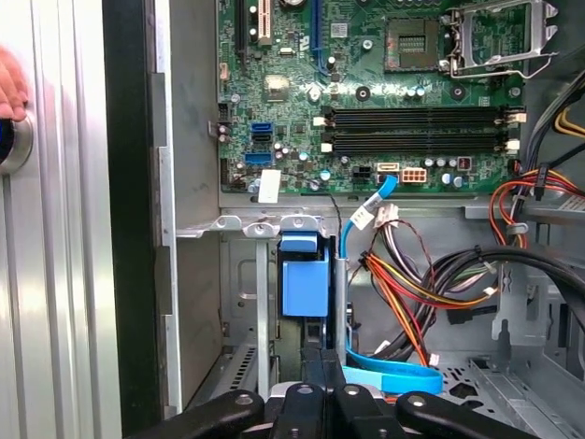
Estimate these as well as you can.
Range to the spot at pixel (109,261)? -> ~349 mm.
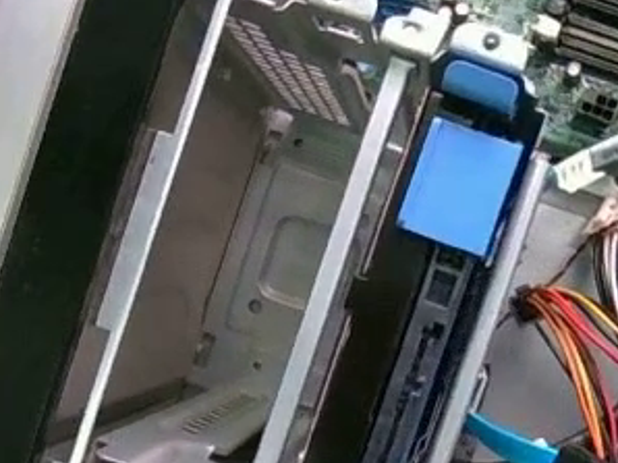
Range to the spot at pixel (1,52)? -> ~375 mm.
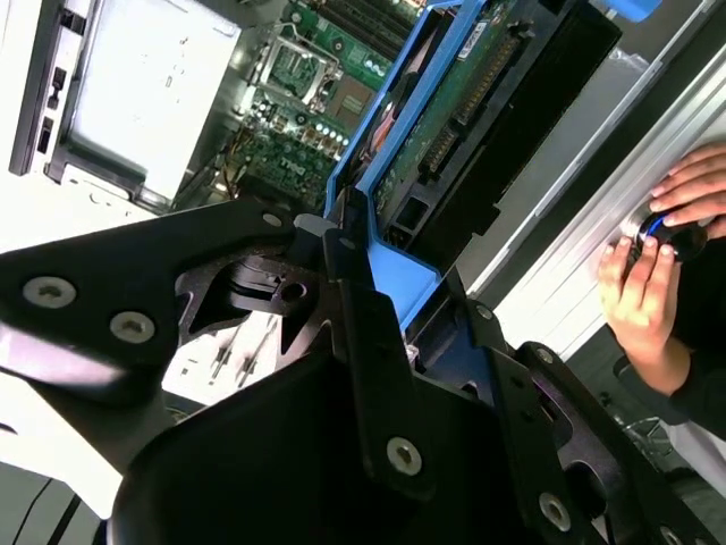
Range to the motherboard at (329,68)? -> ~411 mm.
